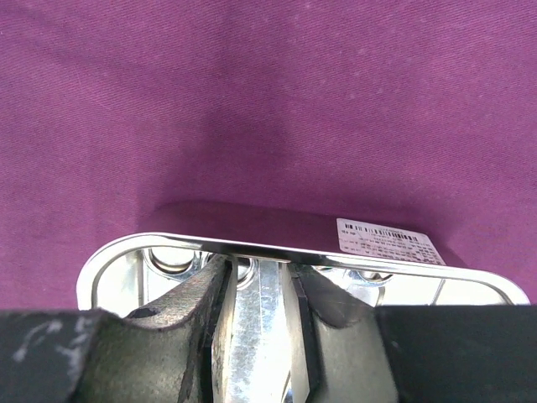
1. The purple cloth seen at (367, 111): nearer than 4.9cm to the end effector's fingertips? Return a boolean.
false
